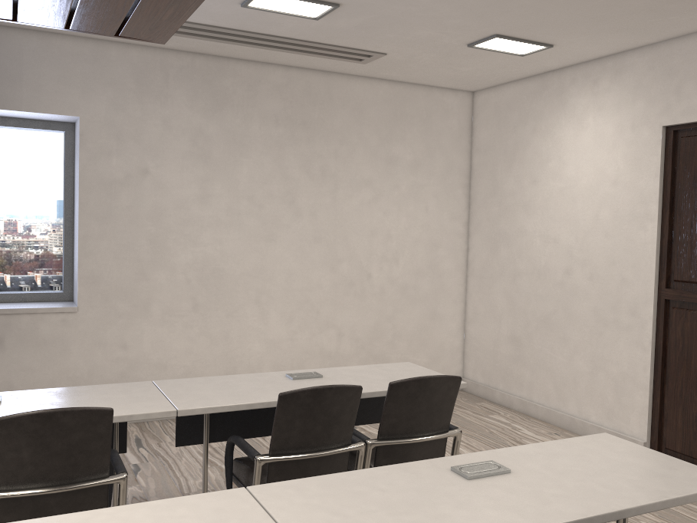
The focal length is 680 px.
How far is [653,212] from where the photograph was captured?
15.7 feet

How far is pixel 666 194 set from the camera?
473cm

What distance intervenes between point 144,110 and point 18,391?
2.77 m

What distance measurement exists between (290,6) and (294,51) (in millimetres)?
1080

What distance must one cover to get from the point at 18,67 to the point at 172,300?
80.2 inches

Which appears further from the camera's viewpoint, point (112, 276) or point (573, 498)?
point (112, 276)

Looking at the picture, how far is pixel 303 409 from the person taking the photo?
2.74 meters

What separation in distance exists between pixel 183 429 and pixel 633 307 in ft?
10.8

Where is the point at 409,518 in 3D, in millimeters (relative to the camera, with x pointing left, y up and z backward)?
(-167, -708, -1876)

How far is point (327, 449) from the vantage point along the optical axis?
112 inches

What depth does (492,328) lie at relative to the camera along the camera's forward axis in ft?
20.9

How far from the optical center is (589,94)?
5.31 m

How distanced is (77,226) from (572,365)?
4.03 meters

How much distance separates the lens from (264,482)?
288 centimetres

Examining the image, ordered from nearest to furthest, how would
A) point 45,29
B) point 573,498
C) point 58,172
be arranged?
point 573,498 → point 45,29 → point 58,172

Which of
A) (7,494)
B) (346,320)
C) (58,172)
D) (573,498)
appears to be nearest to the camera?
(573,498)

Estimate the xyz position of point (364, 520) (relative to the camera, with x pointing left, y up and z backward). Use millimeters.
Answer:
(-44, -705, -1856)

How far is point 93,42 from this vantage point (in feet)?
16.6

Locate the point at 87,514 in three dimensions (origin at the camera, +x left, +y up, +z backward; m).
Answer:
(0.71, -0.68, -1.84)

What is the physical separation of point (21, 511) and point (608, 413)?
4165mm

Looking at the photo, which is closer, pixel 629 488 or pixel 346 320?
pixel 629 488

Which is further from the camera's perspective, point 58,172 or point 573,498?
point 58,172

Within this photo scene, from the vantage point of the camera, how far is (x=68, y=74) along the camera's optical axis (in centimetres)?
499
